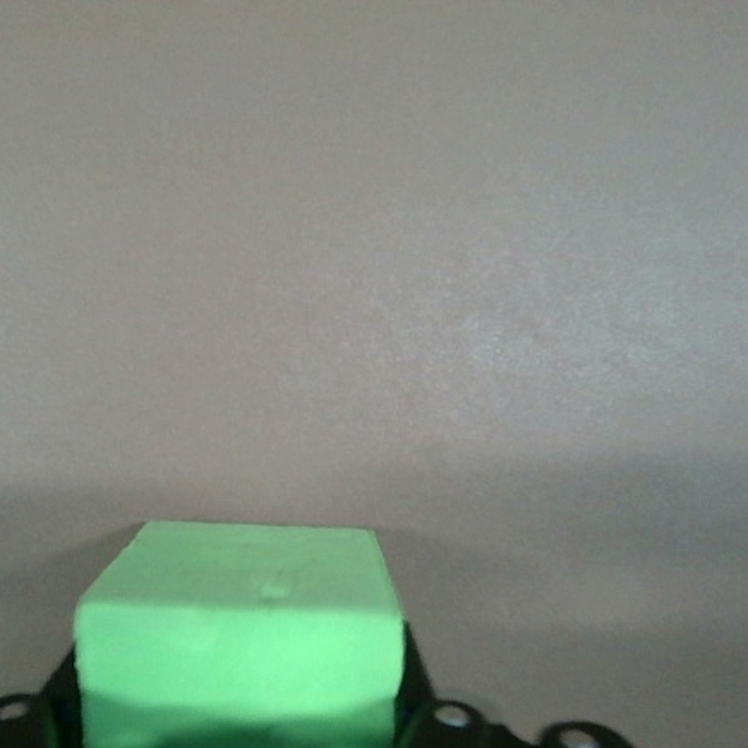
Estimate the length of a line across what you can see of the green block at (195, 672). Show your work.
Physical size ≈ 5.8 cm
Edges: (79, 672), (400, 672)
Size in pixels = 400 − 79 = 321 px
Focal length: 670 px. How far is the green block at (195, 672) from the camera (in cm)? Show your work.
Depth = focal length × physical size ÷ size in pixels = 670 × 5.8 ÷ 321 = 12.1 cm
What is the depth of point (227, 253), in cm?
18.2
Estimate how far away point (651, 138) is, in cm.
19.0
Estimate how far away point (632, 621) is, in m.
0.19
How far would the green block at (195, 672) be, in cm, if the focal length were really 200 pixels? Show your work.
Depth = focal length × physical size ÷ size in pixels = 200 × 5.8 ÷ 321 = 3.6 cm
